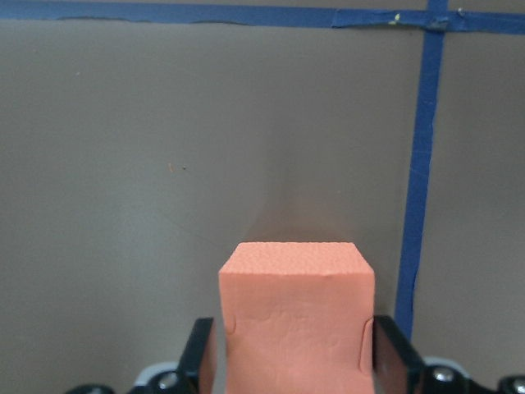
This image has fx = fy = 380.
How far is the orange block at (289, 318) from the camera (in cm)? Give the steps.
Physical size ≈ 5.5 cm
Edges: (224, 318), (372, 318)
Size in pixels = 372 − 224 = 148 px
Distance = focal length × physical size ÷ size in pixels = 380 × 5.5 ÷ 148 = 14.1 cm
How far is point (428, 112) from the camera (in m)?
0.191
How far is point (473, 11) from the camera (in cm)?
18.5
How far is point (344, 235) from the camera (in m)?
0.199
